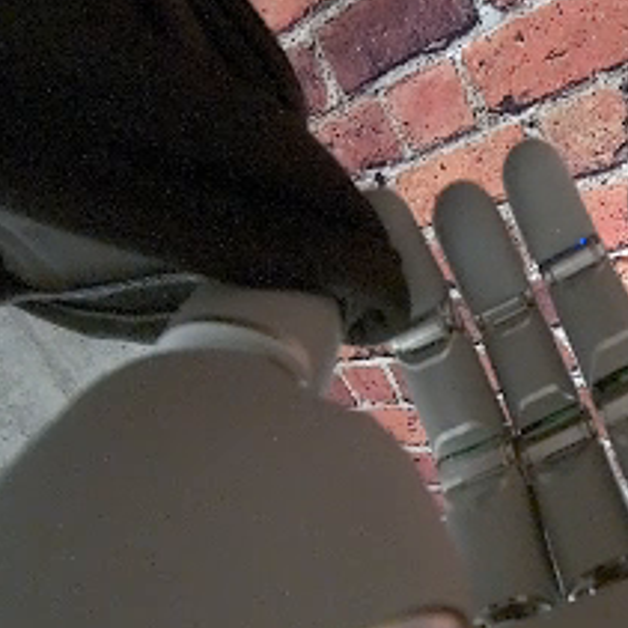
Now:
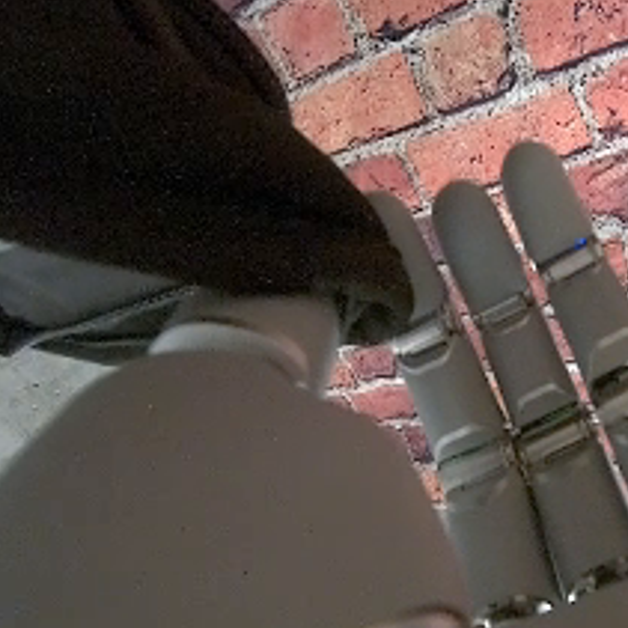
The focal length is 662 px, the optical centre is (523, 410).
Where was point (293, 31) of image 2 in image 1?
[415, 105]
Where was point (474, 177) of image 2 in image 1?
hidden
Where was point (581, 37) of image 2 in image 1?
out of view
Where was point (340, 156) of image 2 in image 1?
hidden
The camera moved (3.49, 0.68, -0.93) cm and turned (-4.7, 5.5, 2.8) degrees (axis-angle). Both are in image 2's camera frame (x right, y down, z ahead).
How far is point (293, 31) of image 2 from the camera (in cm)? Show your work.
Match in image 1: (415, 105)
Lens distortion: small, but non-square pixels can throw off triangulation
Estimated depth ≈ 61.2 cm
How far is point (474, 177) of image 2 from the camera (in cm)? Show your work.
Match in image 1: hidden, so can't triangulate
Estimated depth ≈ 63.8 cm
